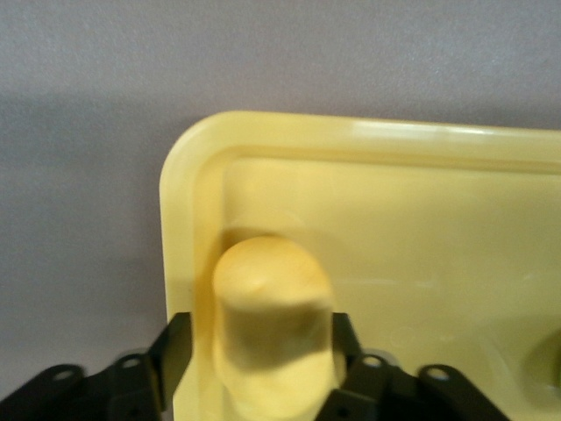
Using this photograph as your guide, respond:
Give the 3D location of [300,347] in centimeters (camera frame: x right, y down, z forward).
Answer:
(0.8, 6.0, 15.1)

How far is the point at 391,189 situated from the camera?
0.581ft

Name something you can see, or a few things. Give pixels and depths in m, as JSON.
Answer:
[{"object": "yellow potato", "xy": [271, 297], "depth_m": 0.145}]

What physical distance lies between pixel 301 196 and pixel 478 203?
0.095 metres

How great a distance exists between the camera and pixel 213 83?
161 mm

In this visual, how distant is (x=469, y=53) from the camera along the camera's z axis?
0.523 feet

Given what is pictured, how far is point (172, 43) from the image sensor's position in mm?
155

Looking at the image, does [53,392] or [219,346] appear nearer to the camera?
[53,392]

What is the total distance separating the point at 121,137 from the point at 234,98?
0.197 ft

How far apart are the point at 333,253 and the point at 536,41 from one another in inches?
5.54

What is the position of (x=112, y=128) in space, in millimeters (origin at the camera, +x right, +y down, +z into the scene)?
(-84, -42, 167)

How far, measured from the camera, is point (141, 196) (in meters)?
0.180

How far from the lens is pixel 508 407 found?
22.4cm

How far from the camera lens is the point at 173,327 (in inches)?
5.54

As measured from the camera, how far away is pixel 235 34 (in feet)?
0.507

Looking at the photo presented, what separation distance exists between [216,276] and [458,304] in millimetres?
144

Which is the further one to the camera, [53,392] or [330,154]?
[330,154]

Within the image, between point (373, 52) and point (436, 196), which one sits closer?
point (373, 52)
